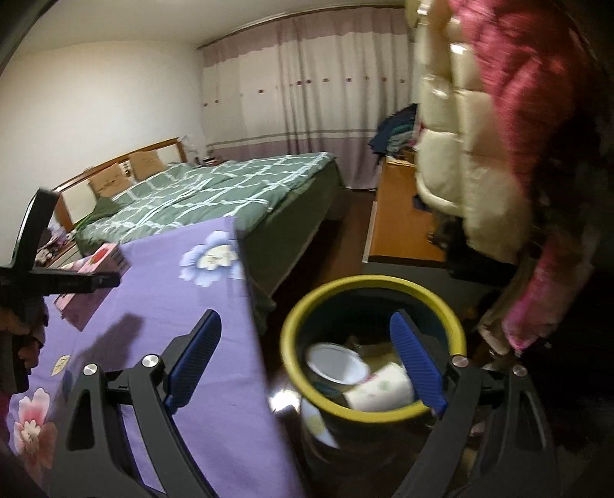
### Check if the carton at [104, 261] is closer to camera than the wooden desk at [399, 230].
yes

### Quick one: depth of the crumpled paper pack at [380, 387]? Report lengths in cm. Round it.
26 centimetres

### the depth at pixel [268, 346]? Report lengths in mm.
1107 millimetres

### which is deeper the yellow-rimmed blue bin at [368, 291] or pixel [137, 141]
pixel [137, 141]

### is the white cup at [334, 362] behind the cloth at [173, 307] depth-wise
yes

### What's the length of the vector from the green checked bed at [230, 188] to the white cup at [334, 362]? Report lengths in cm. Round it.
130 centimetres

